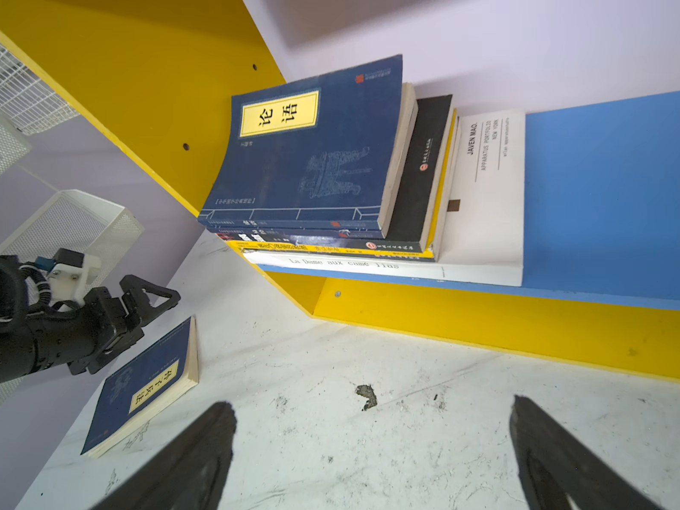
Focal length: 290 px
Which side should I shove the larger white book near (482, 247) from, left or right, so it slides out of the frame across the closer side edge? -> left
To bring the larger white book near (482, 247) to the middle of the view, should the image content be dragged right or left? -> left
